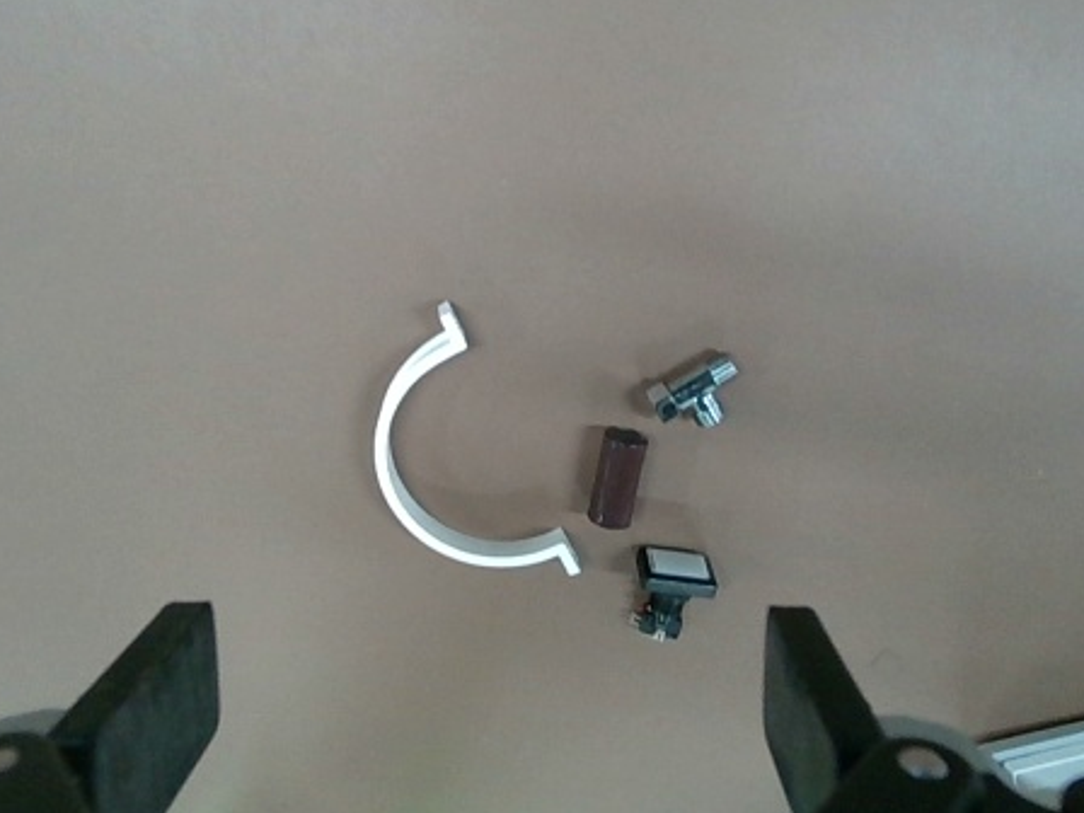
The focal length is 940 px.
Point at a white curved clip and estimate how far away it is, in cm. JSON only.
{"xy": [497, 555], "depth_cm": 61.8}
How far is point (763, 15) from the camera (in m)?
0.566
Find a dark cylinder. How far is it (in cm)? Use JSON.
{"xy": [625, 446], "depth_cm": 59.9}
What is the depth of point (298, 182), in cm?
56.7
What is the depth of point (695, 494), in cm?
64.0
